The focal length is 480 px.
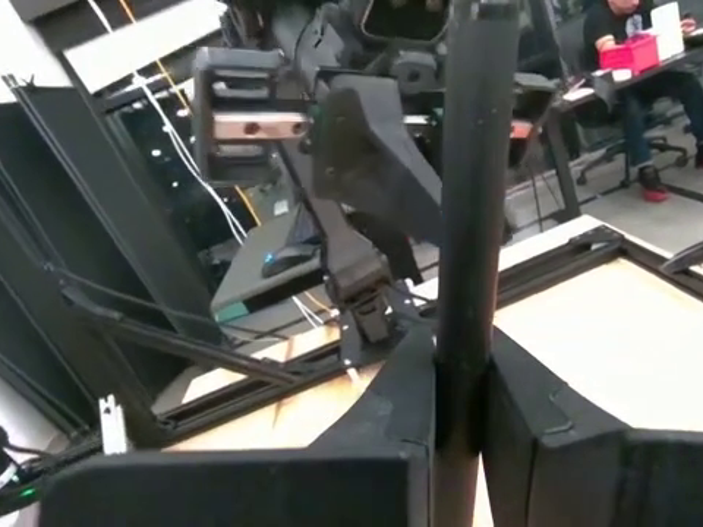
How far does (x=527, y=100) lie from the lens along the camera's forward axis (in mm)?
248

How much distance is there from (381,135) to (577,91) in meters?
2.48

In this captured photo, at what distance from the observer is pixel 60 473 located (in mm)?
751

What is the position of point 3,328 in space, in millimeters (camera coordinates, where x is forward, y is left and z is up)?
(2775, 1877, -355)

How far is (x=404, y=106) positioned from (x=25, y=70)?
3.70 meters

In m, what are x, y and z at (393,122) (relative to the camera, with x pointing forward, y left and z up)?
(0.193, -0.018, 0.058)

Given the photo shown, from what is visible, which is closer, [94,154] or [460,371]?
[460,371]

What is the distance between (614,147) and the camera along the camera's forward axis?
3316 millimetres

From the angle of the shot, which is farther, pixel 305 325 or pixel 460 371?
pixel 305 325

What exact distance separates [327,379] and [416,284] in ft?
0.84

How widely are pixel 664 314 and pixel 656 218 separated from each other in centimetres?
249.5

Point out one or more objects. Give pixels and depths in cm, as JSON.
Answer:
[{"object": "black pen", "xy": [462, 205], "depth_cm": 7.4}]

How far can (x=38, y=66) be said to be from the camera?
324.2 centimetres

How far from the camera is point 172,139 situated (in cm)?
351.3

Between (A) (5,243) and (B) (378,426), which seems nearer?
(B) (378,426)

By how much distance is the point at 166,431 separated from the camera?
71.3cm

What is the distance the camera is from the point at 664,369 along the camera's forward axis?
1.414 feet

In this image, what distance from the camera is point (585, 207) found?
10.075ft
